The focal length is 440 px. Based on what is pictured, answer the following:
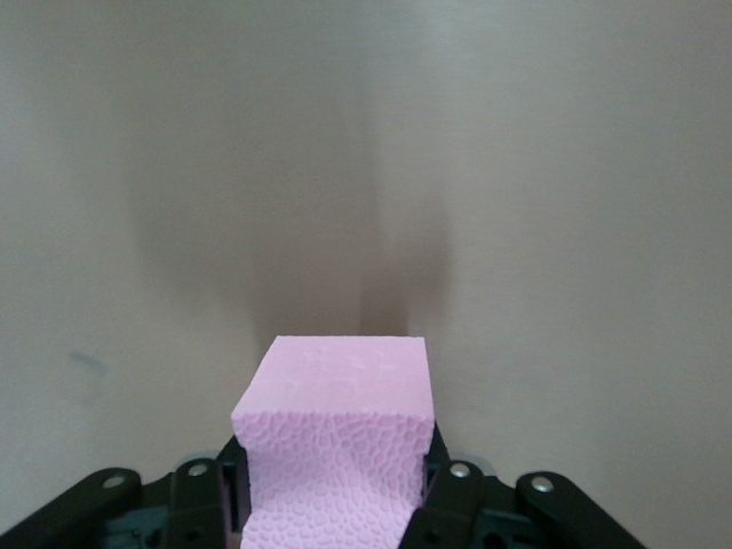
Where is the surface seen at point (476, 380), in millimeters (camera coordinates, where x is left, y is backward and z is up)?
(-50, -206, -47)

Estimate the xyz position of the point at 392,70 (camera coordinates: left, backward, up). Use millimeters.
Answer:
(-10, -191, 90)

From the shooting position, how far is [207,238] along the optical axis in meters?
0.205

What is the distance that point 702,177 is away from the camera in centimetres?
18.8

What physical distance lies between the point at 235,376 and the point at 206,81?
0.448ft

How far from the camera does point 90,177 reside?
0.205 metres

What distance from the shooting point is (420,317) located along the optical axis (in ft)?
0.669

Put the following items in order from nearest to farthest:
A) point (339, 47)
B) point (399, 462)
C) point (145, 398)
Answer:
1. point (399, 462)
2. point (339, 47)
3. point (145, 398)

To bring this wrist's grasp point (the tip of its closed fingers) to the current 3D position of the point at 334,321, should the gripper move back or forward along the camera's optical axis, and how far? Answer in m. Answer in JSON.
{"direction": "forward", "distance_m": 0.042}

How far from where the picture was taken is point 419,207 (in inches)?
7.78

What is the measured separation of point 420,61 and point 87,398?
0.226m

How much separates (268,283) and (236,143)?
65mm

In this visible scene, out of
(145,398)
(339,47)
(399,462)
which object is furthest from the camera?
(145,398)

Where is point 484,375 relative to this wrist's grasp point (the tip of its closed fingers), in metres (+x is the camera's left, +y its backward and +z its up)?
(-0.064, -0.041, 0.018)

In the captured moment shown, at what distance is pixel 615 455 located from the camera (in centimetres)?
20.6

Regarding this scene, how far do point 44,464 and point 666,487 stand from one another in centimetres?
30.7

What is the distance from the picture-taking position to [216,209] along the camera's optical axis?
203 millimetres

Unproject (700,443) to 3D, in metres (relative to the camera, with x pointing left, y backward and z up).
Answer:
(-0.152, -0.202, -0.075)

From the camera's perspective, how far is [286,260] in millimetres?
204

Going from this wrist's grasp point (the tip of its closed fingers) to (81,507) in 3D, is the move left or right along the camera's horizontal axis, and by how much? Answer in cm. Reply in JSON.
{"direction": "left", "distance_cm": 5.4}

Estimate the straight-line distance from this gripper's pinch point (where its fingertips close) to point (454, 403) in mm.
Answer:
67

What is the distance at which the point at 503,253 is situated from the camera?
7.79 inches

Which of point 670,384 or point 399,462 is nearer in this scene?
point 399,462

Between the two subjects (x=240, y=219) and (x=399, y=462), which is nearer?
(x=399, y=462)

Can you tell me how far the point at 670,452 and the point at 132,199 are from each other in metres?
0.277

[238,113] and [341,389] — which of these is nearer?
[341,389]

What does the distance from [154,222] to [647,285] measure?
22.6 cm
